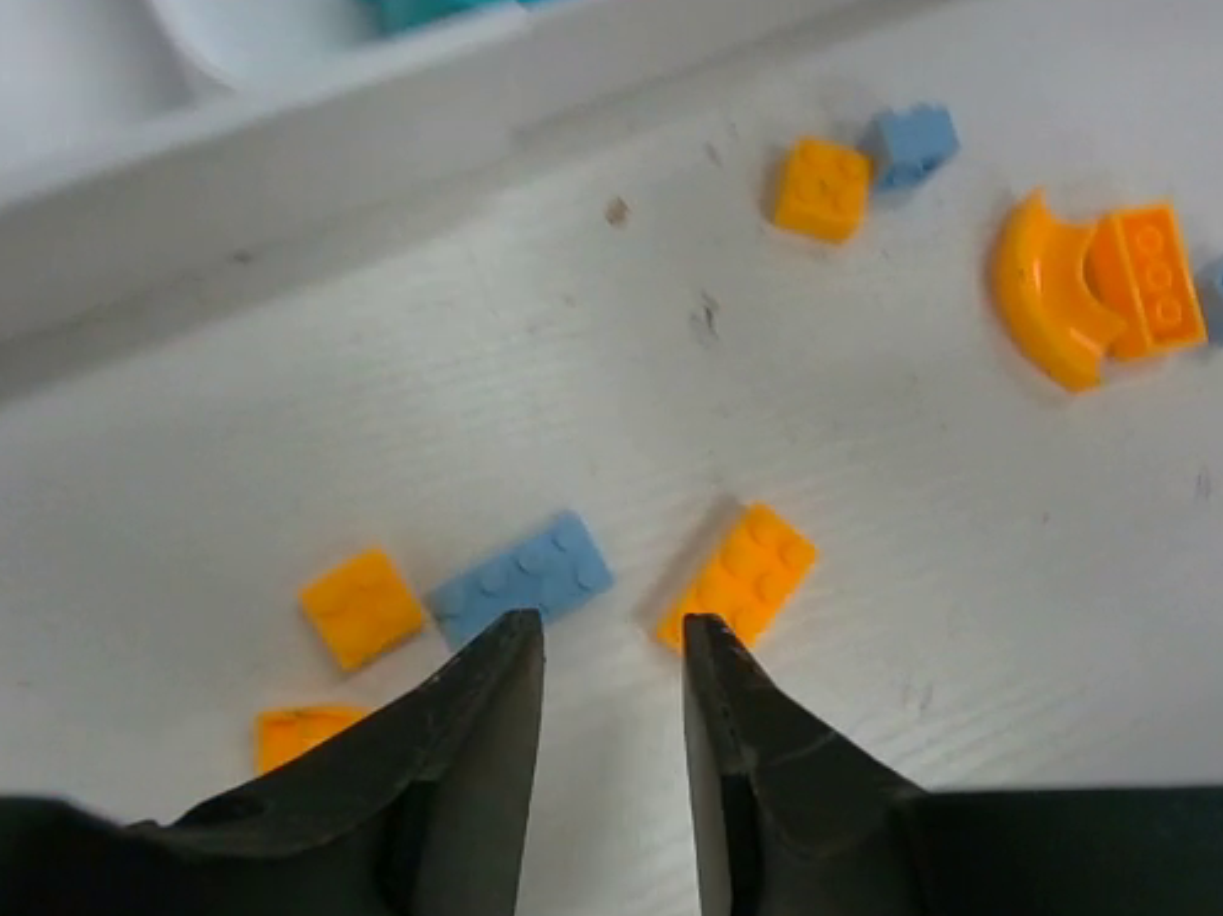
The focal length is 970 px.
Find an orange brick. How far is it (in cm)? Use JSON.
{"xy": [746, 582], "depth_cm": 18.2}
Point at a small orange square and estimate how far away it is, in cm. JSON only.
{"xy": [358, 606], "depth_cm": 16.4}
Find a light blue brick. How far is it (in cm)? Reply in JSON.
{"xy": [549, 574], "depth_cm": 17.6}
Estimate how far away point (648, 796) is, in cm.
18.0
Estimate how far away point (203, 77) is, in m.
0.170
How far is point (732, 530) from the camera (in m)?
0.186
